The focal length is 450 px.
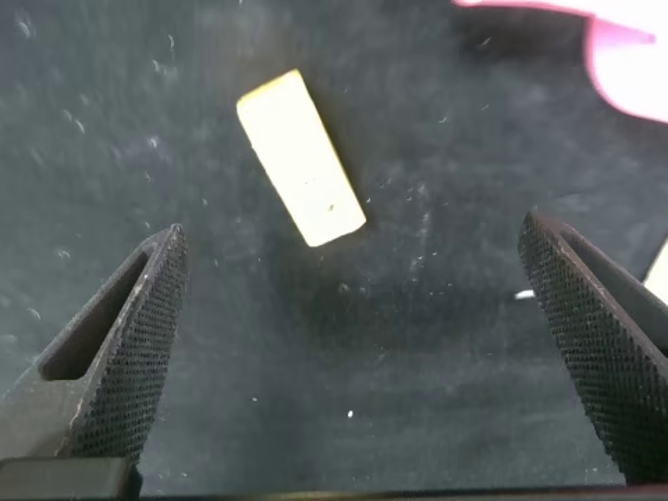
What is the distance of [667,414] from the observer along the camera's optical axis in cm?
7.0

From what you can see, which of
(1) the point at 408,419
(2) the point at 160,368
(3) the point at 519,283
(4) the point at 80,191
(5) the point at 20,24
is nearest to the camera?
(2) the point at 160,368

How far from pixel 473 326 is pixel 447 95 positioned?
0.118 m

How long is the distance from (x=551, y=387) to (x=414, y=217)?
0.450ft

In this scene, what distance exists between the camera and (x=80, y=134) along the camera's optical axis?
19.1cm

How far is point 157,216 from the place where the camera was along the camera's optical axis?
0.681 feet

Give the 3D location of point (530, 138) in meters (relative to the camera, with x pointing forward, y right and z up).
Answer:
(0.210, 0.091, 0.052)

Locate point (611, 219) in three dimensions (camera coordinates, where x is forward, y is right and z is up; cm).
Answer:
(22.8, 13.8, 1.6)

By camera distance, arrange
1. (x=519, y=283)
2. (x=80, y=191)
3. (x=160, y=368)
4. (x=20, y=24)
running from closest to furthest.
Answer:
(x=160, y=368), (x=20, y=24), (x=80, y=191), (x=519, y=283)

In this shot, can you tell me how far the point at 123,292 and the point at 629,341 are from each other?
94mm

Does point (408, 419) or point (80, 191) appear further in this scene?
point (408, 419)

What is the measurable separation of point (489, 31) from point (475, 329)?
14.3 centimetres

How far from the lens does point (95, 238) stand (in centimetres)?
20.7

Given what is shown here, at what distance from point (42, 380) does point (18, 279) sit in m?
0.174

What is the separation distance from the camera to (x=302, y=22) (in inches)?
7.17

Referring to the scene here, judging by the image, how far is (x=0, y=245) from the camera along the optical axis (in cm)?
20.1

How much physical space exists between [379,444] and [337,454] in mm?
25

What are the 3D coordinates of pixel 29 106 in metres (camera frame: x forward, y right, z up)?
(0.184, -0.129, 0.061)

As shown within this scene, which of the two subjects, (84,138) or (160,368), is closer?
(160,368)

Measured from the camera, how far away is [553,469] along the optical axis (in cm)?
29.6

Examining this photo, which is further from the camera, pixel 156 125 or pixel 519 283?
pixel 519 283

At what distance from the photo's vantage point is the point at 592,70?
199 mm

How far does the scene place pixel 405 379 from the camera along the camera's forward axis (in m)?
0.249
